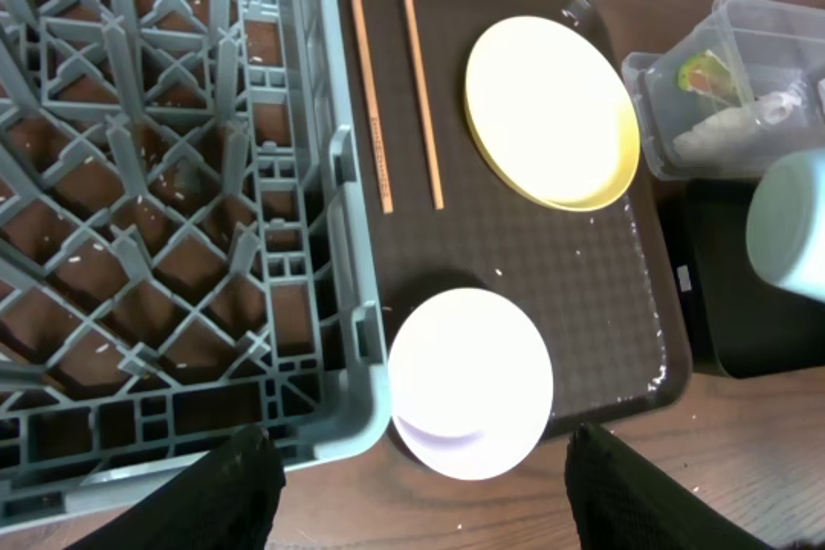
<question>How far must the end effector travel sideways and vertically to aim directly at the yellow plate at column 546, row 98 in centimetres? Leave out the unit. Count right and up as positive.</question>
<answer>[11.7, 1.9]</answer>
<question>What is the depth gap between the gripper fingertips and the yellow plate, along the approach direction only in centimetres? Leave out the unit.</question>
<answer>40.1</answer>
